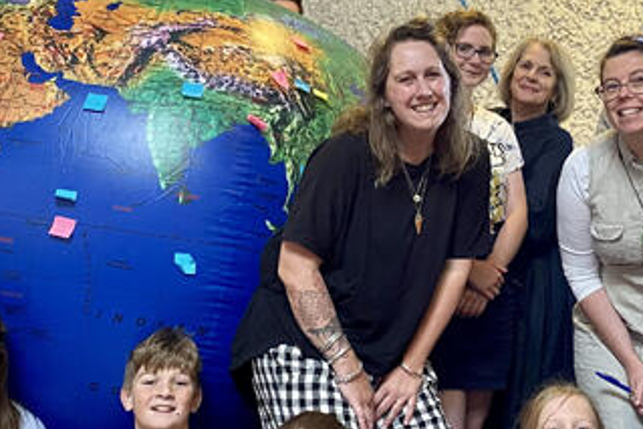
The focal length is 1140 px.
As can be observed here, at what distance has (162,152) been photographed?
7.93 ft

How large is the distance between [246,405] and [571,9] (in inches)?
99.6

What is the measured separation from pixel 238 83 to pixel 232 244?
36 cm

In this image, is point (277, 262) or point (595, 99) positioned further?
point (595, 99)

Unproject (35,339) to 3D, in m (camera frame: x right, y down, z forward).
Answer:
(-0.58, 0.26, 2.44)

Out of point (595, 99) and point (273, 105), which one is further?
point (595, 99)

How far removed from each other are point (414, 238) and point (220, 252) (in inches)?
15.8

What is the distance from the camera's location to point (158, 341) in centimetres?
233

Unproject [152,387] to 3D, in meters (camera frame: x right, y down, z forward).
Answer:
(-0.32, 0.34, 2.27)

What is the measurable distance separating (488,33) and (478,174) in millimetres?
572

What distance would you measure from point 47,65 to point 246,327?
2.34 ft

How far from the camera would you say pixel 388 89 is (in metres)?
2.31

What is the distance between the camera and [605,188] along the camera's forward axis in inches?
94.5

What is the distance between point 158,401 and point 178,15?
0.89m

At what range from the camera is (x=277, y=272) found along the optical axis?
2.39 meters

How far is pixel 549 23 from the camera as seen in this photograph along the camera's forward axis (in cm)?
447

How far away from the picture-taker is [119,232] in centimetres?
238

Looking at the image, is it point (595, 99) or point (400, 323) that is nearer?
point (400, 323)

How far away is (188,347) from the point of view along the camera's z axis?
2335 mm

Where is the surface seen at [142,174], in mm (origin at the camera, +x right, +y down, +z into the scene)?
(-359, -81, 2404)

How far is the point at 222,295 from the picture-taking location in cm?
242
